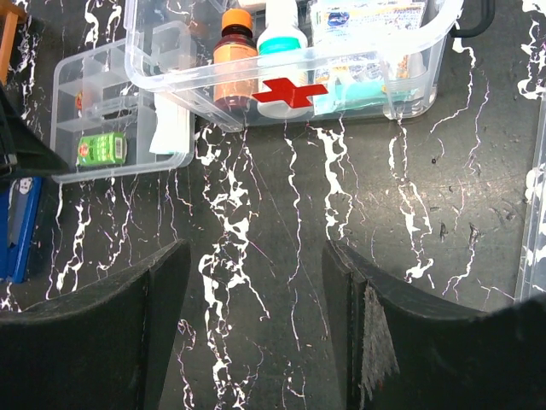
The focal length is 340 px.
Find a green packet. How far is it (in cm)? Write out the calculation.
Location: (103, 149)
Opposite edges: (100, 134), (102, 164)
Apparent size = sqrt((102 - 100)^2 + (164 - 134)^2) = 30 px
True size: about 3.5 cm
Distance = focal length * true size / apparent size = 340 * 3.5 / 30 = 39.7 cm
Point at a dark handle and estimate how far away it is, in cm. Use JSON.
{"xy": [467, 32], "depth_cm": 26.8}
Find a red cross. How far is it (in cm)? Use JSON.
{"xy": [285, 91], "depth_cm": 25.0}
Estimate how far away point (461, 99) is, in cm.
26.5
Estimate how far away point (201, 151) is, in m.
0.354
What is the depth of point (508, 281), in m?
0.243
